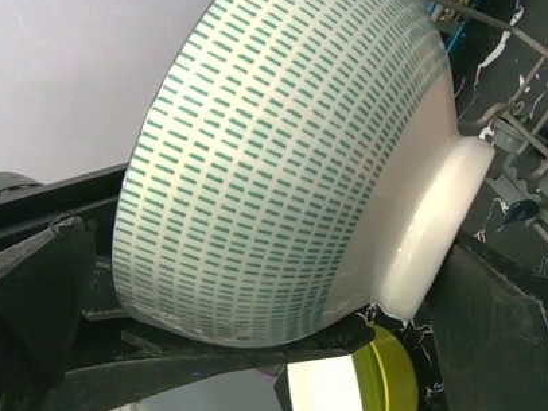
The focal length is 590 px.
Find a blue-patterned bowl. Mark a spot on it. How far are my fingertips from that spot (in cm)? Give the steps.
Where the fingertips would meet: pixel (253, 231), depth ≈ 14.9 cm
Blue-patterned bowl: pixel (304, 177), depth ≈ 10.7 cm
Forward = object depth - fingertip depth = 10.7 - 14.9 = -4.2 cm
Right of the fingertips ≈ 1.2 cm
Down from the fingertips ≈ -1.5 cm
Straight-line distance = √(forward² + right² + down²) = √((-4.2)² + 1.2² + (-1.5)²) = 4.6 cm
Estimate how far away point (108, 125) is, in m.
0.759
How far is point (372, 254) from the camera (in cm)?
12.3
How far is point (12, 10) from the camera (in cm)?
62.9
